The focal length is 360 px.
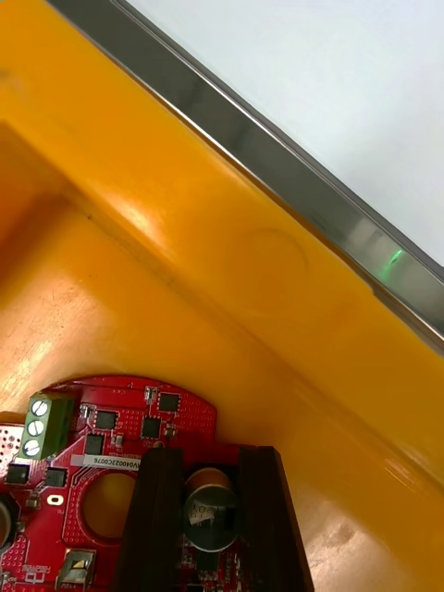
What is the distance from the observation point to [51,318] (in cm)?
11.2

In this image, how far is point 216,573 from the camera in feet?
0.330

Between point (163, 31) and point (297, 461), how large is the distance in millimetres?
144

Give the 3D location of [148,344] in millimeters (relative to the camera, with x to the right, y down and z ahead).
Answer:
(-20, 18, 113)

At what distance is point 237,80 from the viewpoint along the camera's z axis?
0.116m

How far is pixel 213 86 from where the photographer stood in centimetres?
11.4

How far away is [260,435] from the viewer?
0.376ft

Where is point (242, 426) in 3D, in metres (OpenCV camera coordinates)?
(0.009, 0.044, 0.114)

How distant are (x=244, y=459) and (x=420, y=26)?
149 mm

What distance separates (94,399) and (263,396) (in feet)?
0.170

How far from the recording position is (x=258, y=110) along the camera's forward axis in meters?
0.116

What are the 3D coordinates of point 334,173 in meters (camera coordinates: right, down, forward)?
(0.039, -0.037, 0.117)

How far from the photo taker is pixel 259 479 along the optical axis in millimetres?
90

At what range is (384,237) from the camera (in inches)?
4.46

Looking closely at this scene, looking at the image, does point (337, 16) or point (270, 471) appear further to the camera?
point (337, 16)

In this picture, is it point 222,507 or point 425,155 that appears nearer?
point 222,507

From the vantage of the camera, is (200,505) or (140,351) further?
(140,351)

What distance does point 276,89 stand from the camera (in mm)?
117

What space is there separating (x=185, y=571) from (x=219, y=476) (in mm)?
31

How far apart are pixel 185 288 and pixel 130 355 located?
2.7 centimetres
